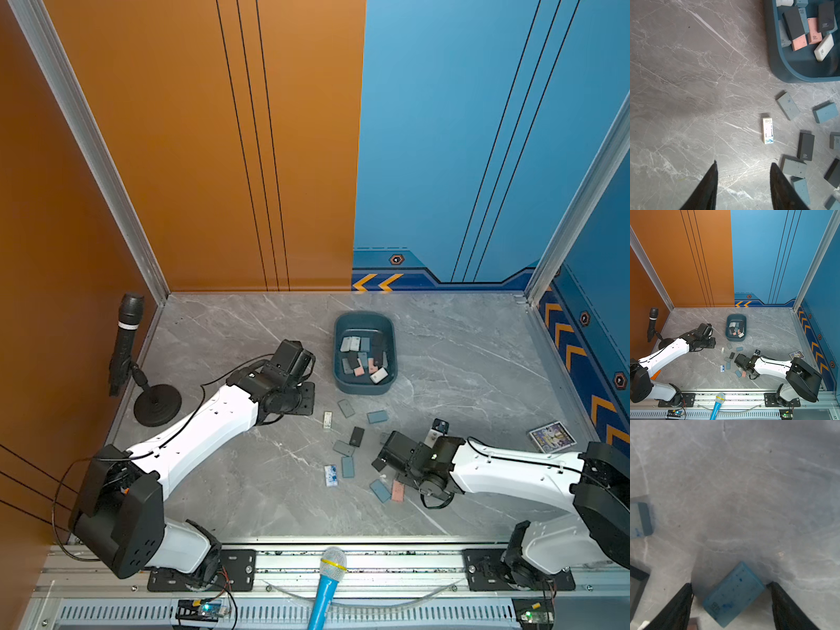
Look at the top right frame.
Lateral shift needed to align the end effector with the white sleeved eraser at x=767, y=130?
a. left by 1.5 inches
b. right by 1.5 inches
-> b
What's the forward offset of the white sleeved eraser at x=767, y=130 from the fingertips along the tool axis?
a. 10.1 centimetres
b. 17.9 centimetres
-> a
